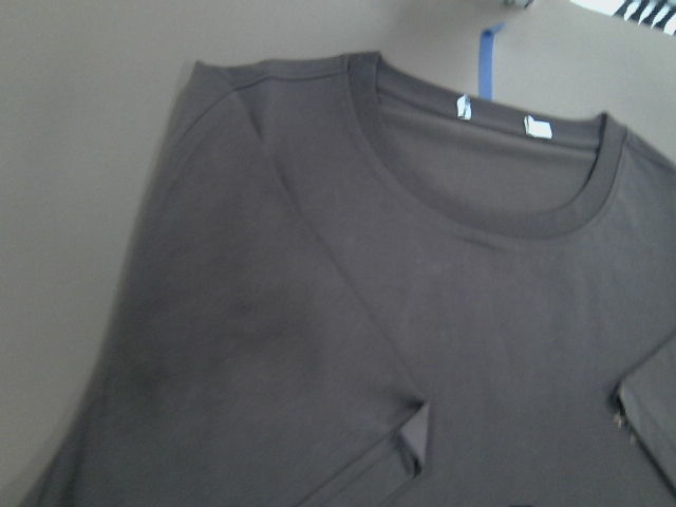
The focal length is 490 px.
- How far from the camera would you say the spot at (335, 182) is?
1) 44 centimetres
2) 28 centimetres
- 2
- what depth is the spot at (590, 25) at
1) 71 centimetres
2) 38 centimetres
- 2
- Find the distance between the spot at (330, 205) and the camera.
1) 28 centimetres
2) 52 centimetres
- 1
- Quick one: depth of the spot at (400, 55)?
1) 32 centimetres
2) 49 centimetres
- 1
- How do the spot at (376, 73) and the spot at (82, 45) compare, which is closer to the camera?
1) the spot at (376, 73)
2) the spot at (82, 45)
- 2
